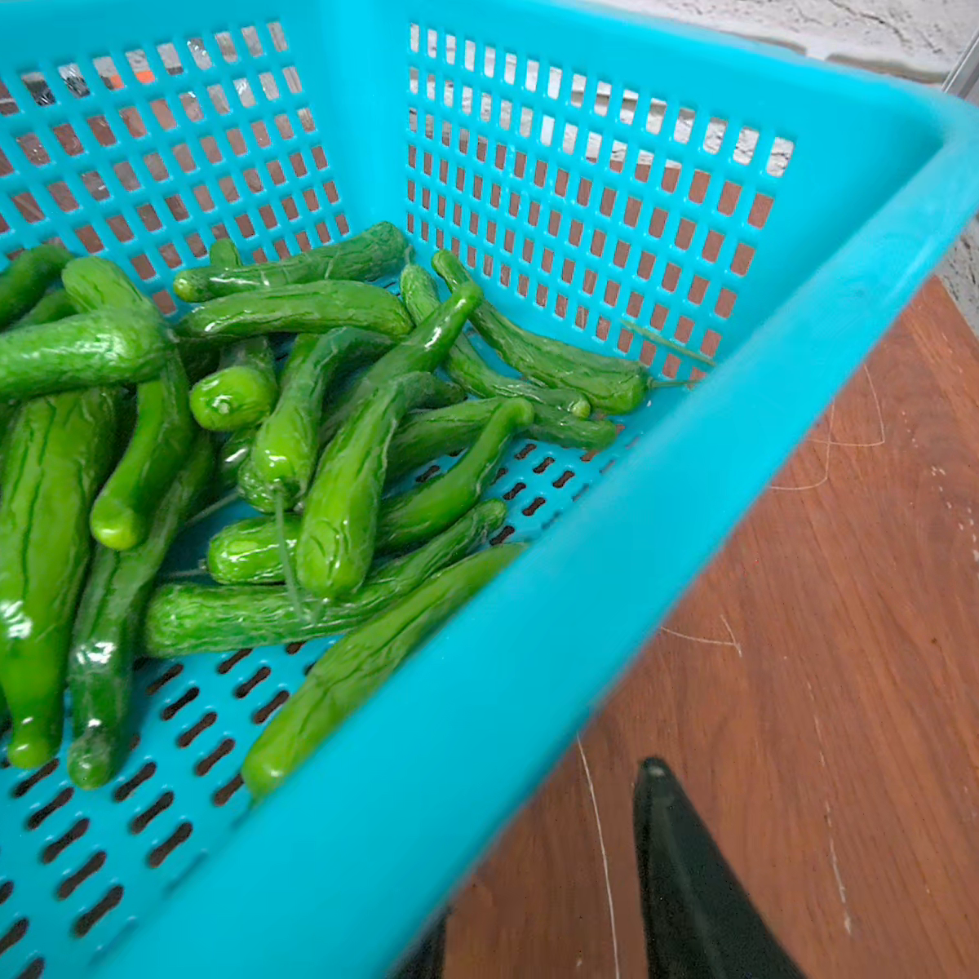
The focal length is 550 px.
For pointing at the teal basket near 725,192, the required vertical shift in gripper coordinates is up.
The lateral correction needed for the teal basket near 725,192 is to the right.
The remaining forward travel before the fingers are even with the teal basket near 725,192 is 5.4 in.
